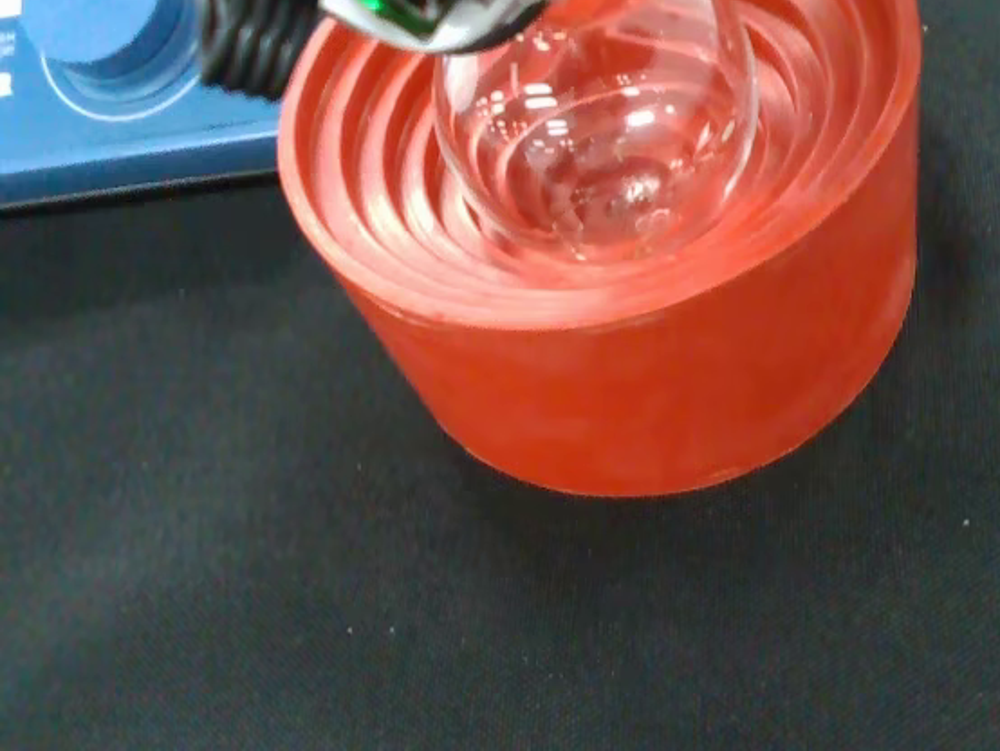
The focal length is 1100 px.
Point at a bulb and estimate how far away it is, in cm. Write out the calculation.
Position in the image: (596, 138)
Endpoints: (485, 229), (726, 1)
Size in pixels = √((726 − 485)² + (229 − 1)²) = 332 px
Actual size ≈ 4.8 cm
Distance = focal length × actual size / size in pixels = 1100 × 4.8 / 332 = 15.9 cm
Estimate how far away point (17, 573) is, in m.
0.189
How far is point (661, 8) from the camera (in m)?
0.151
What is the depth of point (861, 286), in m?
0.152
